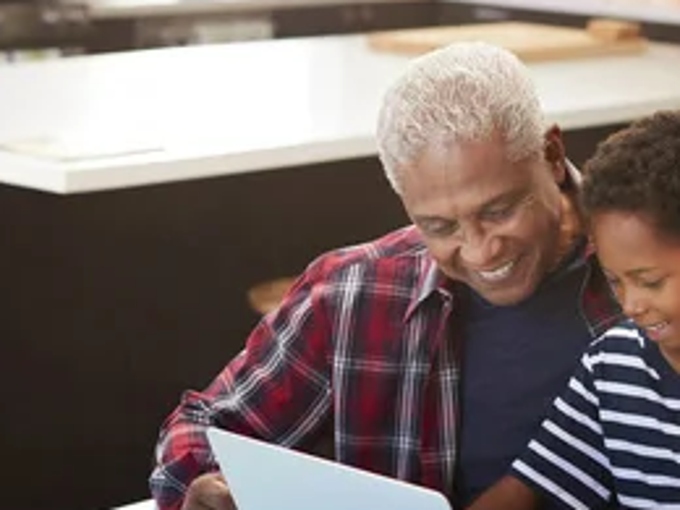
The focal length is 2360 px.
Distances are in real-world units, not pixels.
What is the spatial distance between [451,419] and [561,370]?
147mm

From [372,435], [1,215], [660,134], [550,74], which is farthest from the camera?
[550,74]

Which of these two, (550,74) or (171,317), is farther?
(550,74)

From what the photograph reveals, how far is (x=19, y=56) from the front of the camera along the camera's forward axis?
267 inches

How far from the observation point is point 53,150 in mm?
4146

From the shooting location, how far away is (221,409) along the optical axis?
8.82 ft

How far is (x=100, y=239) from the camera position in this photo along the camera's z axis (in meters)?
4.55

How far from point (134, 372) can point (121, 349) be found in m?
0.06

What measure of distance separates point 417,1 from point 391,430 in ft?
18.3

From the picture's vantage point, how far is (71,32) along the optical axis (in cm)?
696

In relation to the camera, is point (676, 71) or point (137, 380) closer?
point (137, 380)

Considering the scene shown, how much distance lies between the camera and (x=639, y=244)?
220cm

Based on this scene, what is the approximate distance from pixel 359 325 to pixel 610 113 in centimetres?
246

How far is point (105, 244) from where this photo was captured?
4557 millimetres

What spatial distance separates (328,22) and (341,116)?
318cm

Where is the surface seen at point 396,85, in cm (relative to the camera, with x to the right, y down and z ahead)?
(6, -17, 240)

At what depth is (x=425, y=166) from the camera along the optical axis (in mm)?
2382

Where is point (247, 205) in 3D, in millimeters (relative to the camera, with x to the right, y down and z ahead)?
(-189, -102, 4832)

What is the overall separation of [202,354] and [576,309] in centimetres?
227

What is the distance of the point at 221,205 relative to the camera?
4.78 metres

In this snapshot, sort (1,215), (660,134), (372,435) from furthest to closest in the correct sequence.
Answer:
1. (1,215)
2. (372,435)
3. (660,134)

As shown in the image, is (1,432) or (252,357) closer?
(252,357)

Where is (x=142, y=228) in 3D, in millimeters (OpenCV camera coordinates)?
(-384, -51, 4620)
